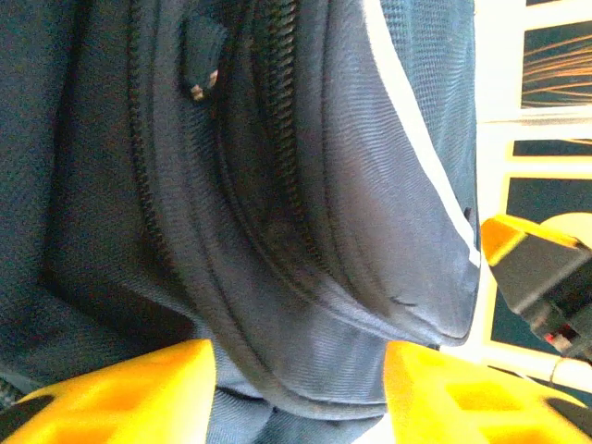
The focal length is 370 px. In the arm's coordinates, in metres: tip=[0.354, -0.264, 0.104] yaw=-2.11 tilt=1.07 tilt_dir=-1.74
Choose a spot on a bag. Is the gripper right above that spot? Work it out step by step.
Bag: at (243, 175)
Where the gripper would land: (280, 351)
Gap right in the picture ≈ -0.015 m
Gap up in the picture ≈ 0.046 m
Picture right, in the arm's axes = (cos(yaw), sin(yaw)) = (cos(-2.11), sin(-2.11)) = (-0.513, -0.858)
Picture up, in the arm's axes = (-sin(yaw), cos(yaw)) = (0.858, -0.513)
Move = gap right × picture right + gap up × picture up = -0.015 × (-0.513, -0.858) + 0.046 × (0.858, -0.513) = (0.047, -0.011) m
New position = tip + move = (0.354, -0.264) + (0.047, -0.011) = (0.401, -0.275) m
Distance to move = √(0.047² + (-0.011)²) = 0.048 m
Lined up (within 0.02 m)? 0.048 ≥ 0.02, so no
